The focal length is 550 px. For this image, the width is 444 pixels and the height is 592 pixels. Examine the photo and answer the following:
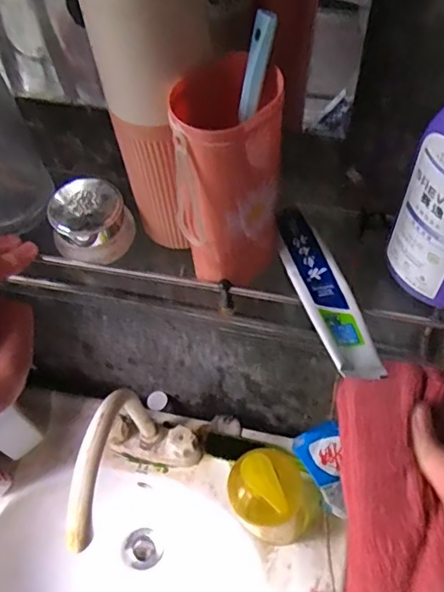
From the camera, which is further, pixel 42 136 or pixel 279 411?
pixel 279 411

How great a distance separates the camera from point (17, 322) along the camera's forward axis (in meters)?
0.382

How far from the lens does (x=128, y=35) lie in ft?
0.891

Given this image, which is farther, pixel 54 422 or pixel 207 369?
pixel 54 422

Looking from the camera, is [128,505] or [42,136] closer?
[42,136]

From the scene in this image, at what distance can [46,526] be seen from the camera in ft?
2.588

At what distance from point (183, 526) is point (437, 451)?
54.1 cm

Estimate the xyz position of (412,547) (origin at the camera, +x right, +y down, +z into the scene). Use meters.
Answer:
(0.112, 0.148, 0.323)

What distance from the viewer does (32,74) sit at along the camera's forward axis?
498 mm

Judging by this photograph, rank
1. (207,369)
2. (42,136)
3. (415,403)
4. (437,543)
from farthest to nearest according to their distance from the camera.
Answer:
(207,369)
(42,136)
(415,403)
(437,543)

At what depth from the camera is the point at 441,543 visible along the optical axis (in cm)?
32.2

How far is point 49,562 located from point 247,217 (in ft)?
2.267

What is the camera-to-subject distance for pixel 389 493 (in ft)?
1.105

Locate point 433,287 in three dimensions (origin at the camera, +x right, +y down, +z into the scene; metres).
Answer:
(0.140, -0.006, 0.365)

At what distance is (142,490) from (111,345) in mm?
234

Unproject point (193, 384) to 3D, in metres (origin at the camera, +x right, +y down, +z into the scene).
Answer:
(-0.041, 0.128, 0.799)

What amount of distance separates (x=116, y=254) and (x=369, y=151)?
7.76 inches

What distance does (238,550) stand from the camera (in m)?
0.735

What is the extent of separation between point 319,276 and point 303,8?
192 mm

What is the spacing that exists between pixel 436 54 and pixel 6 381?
346 millimetres

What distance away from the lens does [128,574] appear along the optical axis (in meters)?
0.858

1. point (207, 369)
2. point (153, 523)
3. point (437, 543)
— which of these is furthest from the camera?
point (153, 523)

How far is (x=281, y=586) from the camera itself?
0.695 m
